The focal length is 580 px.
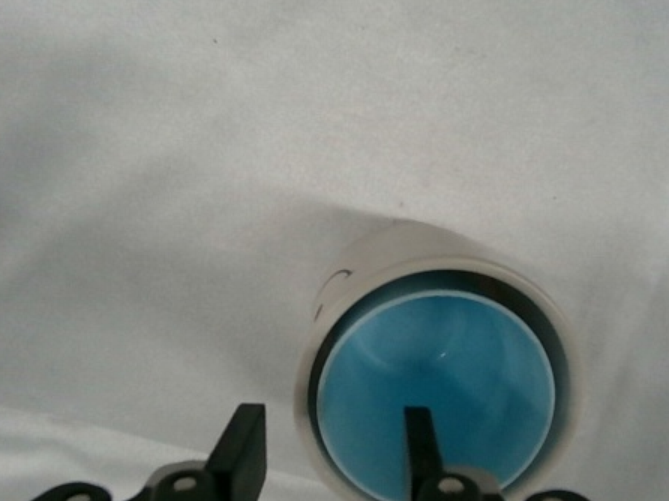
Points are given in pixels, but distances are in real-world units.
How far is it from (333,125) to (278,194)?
0.04m

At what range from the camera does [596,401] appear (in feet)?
0.91

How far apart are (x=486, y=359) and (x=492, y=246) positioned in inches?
2.27

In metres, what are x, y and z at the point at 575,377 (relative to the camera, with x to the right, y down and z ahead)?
(0.077, 0.041, 0.183)

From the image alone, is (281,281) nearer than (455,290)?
No

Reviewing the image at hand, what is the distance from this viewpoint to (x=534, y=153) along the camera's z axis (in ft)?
0.82

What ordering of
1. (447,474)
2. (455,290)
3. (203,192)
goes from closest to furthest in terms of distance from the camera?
(447,474) < (455,290) < (203,192)

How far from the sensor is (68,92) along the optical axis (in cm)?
24.4

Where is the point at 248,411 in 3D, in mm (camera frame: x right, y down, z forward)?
(-23, 43, 160)

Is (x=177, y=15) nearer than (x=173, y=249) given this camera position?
Yes

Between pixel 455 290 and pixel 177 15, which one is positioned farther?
pixel 177 15

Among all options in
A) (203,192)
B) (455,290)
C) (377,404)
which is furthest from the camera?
(203,192)

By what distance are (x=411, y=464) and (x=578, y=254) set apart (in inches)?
6.60

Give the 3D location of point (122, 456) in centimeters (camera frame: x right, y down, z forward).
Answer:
(-9.8, 9.6, 27.8)

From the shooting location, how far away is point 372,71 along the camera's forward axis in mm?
243

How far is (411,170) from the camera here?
0.825 feet

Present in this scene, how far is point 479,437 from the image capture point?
0.674 feet

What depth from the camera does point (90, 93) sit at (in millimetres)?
245

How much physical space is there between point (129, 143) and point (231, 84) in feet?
0.16

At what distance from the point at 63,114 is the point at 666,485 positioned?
0.33 metres

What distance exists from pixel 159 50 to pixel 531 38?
15.6cm

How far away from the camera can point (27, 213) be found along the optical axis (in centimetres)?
25.5

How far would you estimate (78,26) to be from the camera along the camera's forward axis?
0.784 ft
